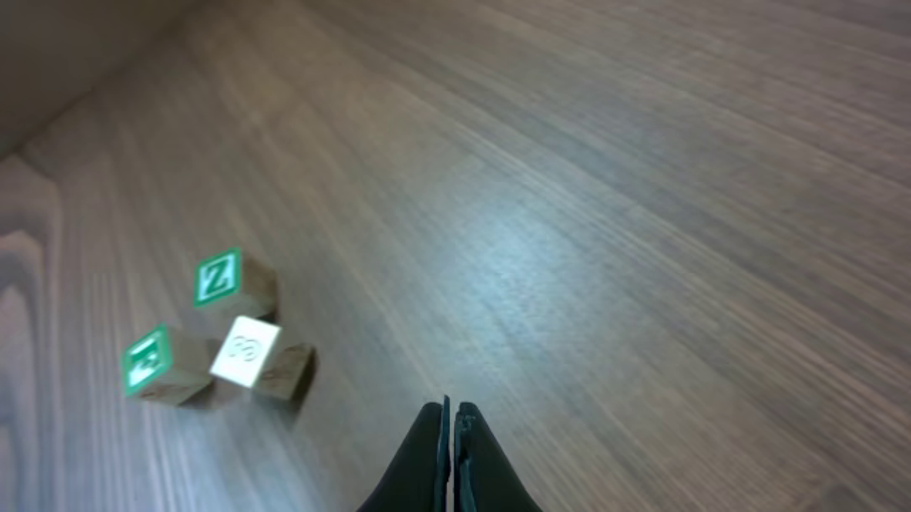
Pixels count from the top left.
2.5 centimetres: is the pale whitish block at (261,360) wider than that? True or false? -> True.
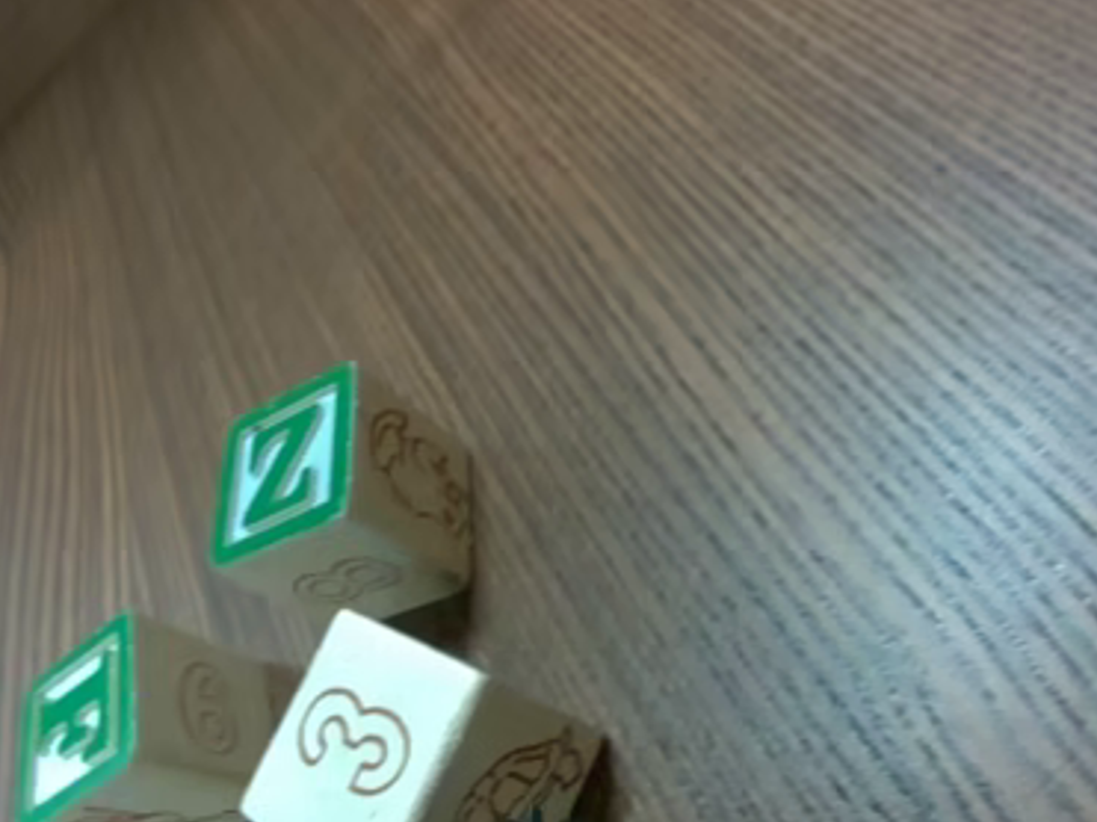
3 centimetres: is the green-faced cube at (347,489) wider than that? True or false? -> True.
